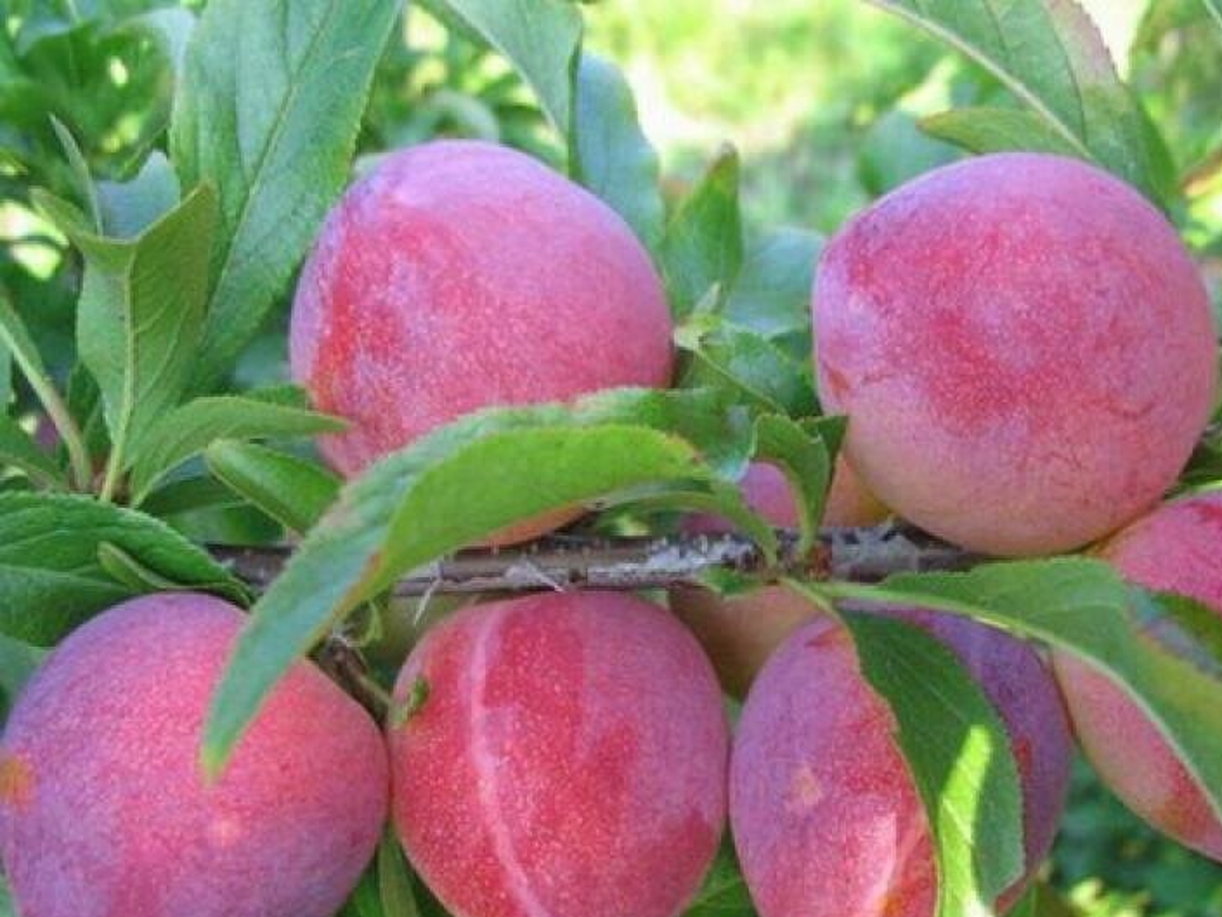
The picture puts point (475, 753) at a depth of 33.5 cm.
The picture puts the tree branch seen at (638, 560) at a depth of 34.7 cm.
The picture puts the plum seen at (1014, 352) at a depth of 32.1 cm.
The picture puts the green leaf seen at (479, 500) at a depth of 27.8 cm.
